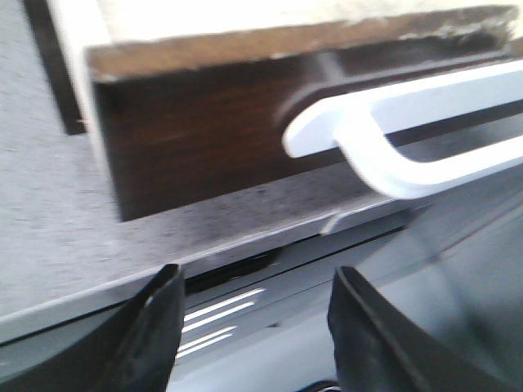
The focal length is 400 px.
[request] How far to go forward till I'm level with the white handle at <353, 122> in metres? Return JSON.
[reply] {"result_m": 0.03}
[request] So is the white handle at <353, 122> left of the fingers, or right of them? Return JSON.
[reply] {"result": "right"}
